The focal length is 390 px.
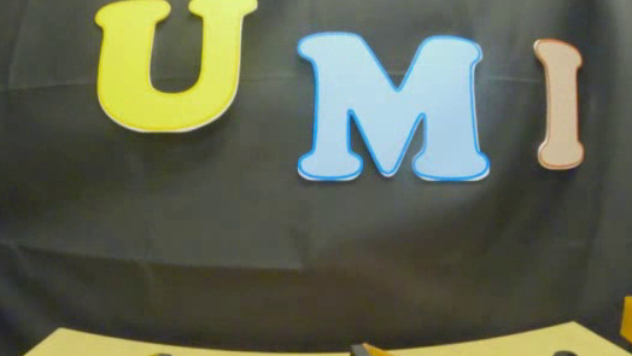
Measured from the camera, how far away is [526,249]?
2.468 feet

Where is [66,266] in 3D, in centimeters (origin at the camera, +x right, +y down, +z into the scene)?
(-51.5, 21.3, 66.6)

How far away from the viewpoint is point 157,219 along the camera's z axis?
68.9 cm

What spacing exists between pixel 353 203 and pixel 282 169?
15.1 cm

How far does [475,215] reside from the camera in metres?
0.739

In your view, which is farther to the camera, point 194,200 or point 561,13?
point 561,13

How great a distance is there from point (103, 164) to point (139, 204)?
12.0cm

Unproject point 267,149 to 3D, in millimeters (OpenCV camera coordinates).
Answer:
(-90, -61, 712)

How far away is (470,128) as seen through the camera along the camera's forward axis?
0.748 m

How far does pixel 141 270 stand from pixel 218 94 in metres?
0.423

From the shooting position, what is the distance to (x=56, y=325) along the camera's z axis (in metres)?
0.659

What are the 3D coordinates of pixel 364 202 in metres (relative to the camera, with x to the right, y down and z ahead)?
(0.093, 0.051, 0.721)

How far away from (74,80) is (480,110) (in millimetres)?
859

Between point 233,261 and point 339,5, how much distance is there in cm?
62.4

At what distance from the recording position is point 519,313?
0.748 metres

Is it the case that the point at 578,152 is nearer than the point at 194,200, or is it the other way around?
the point at 194,200

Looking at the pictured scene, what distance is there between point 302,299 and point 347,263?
0.386 ft

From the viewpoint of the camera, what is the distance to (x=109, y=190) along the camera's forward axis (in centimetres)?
68.0

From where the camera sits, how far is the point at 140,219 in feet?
2.248

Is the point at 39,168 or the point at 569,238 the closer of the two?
the point at 39,168

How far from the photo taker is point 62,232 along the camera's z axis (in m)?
0.667
